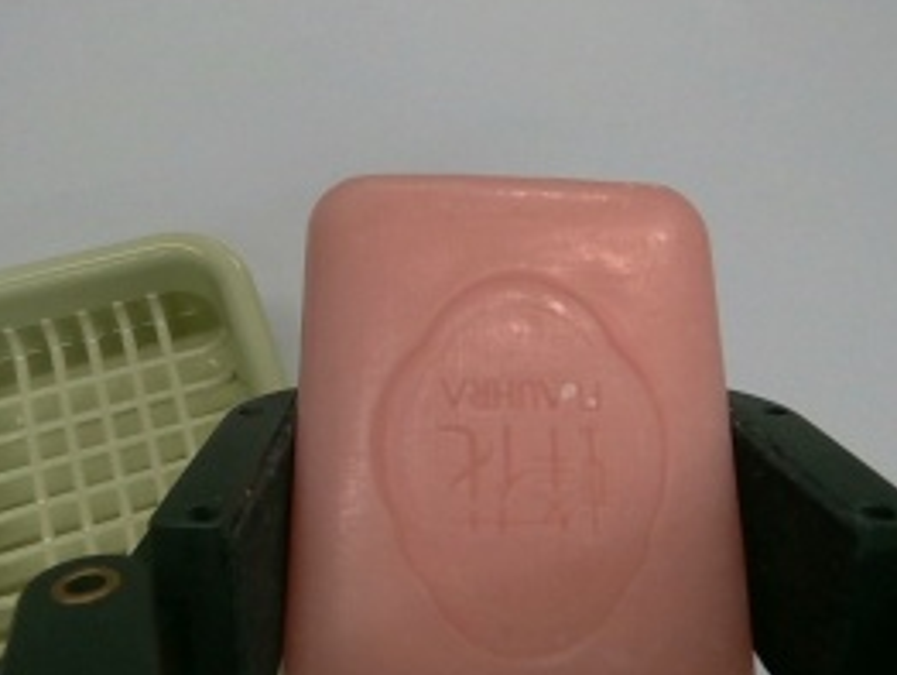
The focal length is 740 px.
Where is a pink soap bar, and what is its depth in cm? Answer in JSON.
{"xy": [518, 649], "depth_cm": 6.7}
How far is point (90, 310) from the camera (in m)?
0.187
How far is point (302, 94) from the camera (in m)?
0.256
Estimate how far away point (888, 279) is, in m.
0.239
